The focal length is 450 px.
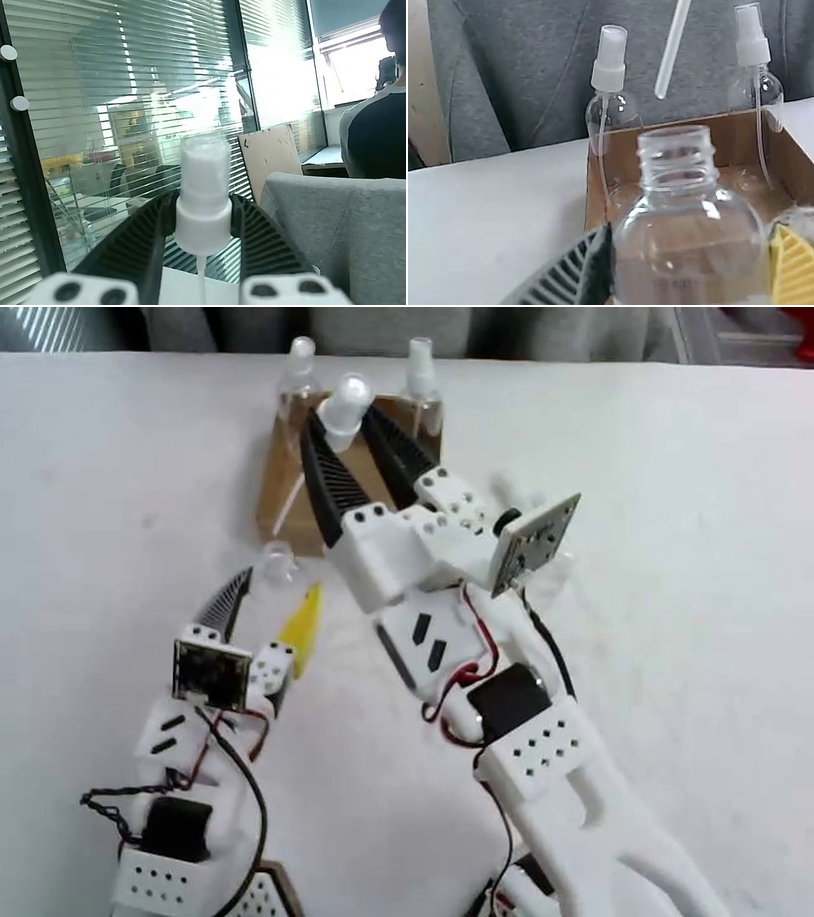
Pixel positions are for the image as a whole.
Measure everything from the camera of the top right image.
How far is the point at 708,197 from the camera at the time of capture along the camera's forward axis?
113mm

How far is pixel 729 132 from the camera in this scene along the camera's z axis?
1.199 feet

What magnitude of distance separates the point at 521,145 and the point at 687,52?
0.772 ft

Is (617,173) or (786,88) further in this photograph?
(786,88)

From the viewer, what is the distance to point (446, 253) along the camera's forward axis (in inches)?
15.87

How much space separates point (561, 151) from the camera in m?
0.51

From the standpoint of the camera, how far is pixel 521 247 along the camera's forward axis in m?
0.38

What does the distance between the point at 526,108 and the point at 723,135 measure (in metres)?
0.25

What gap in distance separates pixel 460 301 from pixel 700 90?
0.33 meters

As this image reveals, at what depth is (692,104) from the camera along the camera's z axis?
517mm

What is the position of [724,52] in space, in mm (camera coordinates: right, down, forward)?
(129, -114, 498)

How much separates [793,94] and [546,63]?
1.067 ft

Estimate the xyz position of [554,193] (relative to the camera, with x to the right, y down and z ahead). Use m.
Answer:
(-0.054, 0.040, 0.438)

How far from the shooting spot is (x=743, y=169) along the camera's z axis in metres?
0.39

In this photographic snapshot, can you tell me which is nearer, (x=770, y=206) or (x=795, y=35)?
(x=770, y=206)

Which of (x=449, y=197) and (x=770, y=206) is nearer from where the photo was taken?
(x=770, y=206)

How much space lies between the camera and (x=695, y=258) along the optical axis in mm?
110
